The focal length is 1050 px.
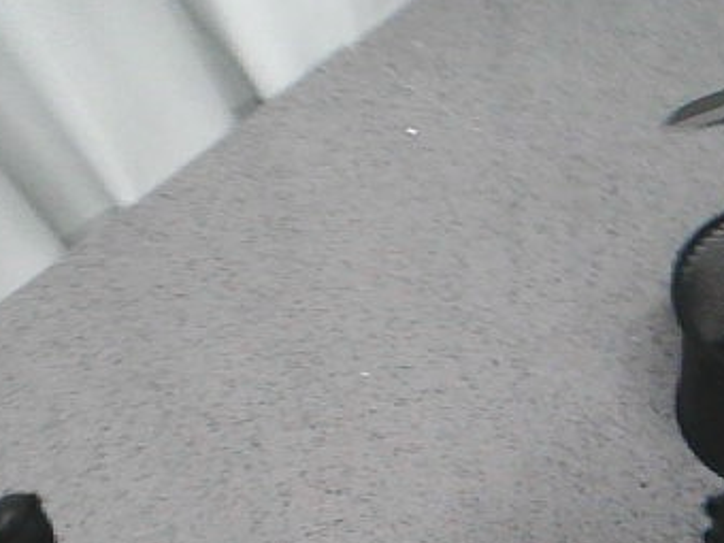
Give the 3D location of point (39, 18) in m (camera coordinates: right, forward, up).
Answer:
(-0.159, 0.523, 0.125)

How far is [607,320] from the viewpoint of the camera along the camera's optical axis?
520mm

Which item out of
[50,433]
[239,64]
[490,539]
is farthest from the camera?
[239,64]

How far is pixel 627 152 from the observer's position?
0.583m

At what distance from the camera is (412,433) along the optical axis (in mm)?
505

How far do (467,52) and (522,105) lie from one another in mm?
60

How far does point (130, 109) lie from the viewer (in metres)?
0.597

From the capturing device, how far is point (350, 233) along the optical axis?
23.15 inches

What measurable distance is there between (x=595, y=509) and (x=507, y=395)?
0.071 metres

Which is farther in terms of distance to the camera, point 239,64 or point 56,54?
point 239,64

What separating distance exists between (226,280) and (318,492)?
14.5cm

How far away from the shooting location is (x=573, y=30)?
0.648 metres

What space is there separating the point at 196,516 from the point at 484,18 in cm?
36.2

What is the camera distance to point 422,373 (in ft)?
1.718

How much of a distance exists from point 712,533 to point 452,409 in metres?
0.403

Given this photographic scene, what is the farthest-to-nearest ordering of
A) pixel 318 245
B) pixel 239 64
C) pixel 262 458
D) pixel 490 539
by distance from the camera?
pixel 239 64
pixel 318 245
pixel 262 458
pixel 490 539

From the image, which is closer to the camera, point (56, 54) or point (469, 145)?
point (56, 54)

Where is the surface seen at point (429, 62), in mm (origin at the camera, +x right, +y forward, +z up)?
(42, 656, 130)

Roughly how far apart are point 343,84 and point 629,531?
33.5 centimetres

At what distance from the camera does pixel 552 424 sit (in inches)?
19.38

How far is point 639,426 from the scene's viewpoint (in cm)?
48.2

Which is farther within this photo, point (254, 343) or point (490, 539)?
point (254, 343)

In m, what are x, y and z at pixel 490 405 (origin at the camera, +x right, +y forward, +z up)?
(0.062, 0.505, -0.065)
